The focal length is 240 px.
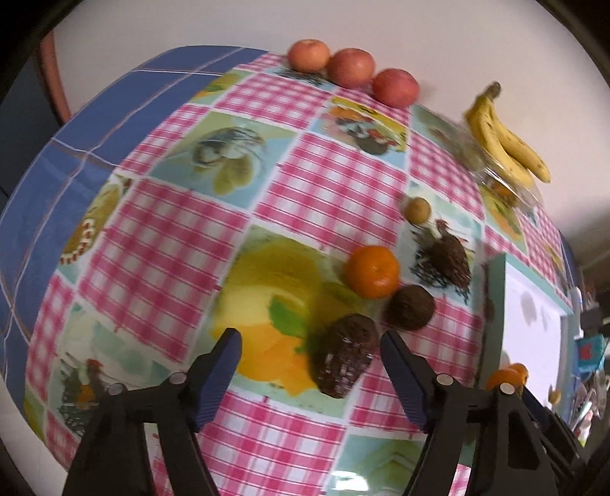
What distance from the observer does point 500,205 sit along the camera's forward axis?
269 mm

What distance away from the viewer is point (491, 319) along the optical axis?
0.594 ft

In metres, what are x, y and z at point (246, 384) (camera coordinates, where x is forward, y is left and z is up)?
(0.137, 0.041, -0.076)

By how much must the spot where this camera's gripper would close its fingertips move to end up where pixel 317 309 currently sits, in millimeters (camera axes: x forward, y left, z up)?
(34, -6, 6)

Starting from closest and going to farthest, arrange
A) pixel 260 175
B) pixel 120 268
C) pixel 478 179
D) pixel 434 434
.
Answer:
1. pixel 434 434
2. pixel 120 268
3. pixel 260 175
4. pixel 478 179

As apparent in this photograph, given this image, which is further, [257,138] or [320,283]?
[257,138]

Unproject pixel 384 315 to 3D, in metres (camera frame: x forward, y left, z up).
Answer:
(0.173, -0.059, -0.037)

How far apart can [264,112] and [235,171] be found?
0.327ft

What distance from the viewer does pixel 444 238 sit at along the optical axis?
0.603 feet

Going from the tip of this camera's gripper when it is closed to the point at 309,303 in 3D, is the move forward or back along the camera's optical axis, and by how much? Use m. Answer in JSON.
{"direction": "forward", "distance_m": 0.034}

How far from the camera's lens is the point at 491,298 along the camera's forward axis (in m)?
0.191

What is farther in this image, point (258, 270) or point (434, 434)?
point (258, 270)

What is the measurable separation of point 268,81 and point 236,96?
64 millimetres

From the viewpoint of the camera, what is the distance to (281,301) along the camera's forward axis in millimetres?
161

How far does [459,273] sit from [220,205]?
216 millimetres

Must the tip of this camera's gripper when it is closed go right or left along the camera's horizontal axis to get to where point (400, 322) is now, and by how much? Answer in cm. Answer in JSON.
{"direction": "right", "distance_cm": 6.6}

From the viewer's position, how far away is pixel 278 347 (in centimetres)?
15.0

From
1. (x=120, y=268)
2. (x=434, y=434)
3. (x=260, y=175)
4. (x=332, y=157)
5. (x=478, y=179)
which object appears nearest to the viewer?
(x=434, y=434)

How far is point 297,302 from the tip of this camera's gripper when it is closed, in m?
0.035

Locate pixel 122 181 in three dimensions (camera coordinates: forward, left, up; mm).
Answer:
(165, 185, 86)

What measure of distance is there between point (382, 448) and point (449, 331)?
11.7 cm

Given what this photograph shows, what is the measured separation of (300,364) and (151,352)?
10.6 centimetres

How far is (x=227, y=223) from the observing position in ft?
0.565

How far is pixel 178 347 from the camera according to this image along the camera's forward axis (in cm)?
13.5

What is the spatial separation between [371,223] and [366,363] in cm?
12.1

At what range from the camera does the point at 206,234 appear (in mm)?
166

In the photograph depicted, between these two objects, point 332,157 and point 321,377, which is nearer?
point 321,377
